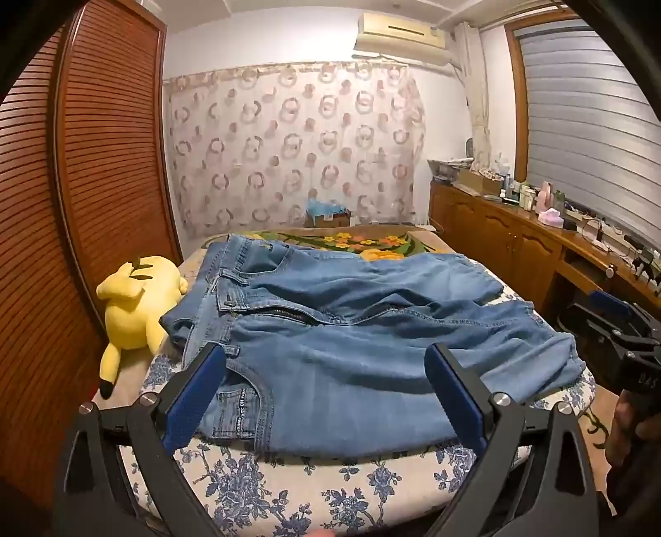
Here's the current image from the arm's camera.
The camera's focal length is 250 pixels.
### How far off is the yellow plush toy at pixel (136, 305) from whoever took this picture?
~53.0 centimetres.

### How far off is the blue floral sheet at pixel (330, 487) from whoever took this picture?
~17.3 centimetres.

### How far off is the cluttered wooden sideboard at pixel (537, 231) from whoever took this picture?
~104.8 centimetres.

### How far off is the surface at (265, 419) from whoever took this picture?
~21.6 centimetres.

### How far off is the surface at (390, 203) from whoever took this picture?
~219.5 centimetres.

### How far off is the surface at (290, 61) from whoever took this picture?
~152.8 centimetres.

